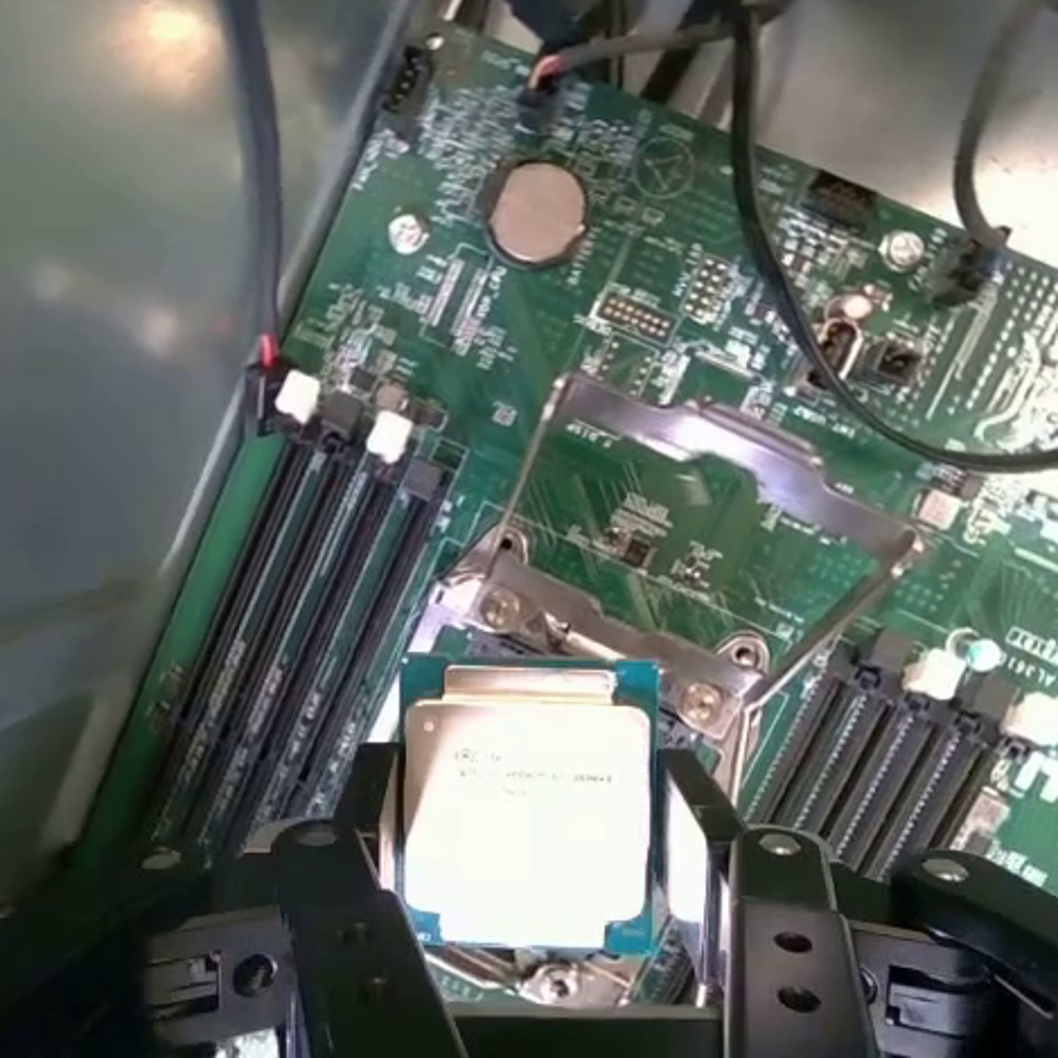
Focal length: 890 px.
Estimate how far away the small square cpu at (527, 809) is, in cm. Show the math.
Physical span ≈ 4.4 cm
Edge pixels: (525, 946), (531, 662)
Span in the image = √((531 − 525)² + (946 − 662)²) = 284 px
Distance = focal length × physical span / span in the image = 890 × 4.4 / 284 = 13.8 cm
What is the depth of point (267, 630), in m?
0.20
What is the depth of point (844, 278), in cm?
18.1
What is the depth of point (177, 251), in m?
0.14
